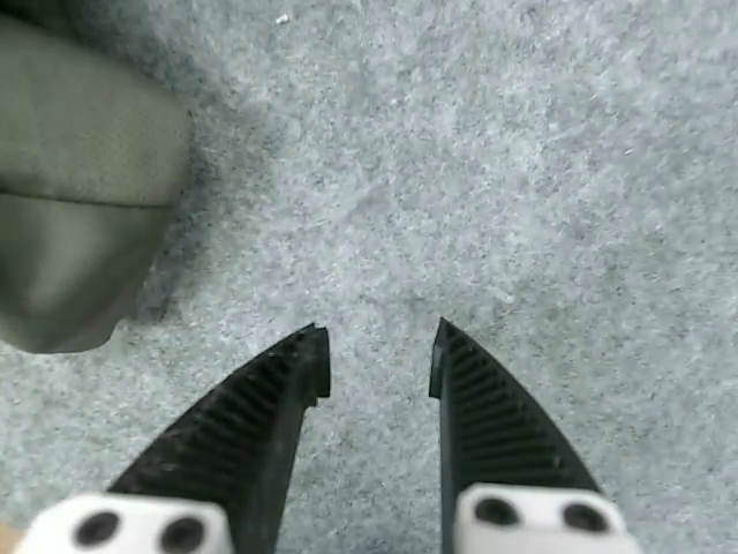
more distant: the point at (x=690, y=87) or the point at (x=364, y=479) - the point at (x=364, y=479)
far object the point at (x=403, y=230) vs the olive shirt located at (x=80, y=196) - the point at (x=403, y=230)
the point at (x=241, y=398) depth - 10.5 centimetres
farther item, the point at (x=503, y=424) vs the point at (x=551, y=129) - the point at (x=551, y=129)
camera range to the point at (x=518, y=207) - 16.8 centimetres
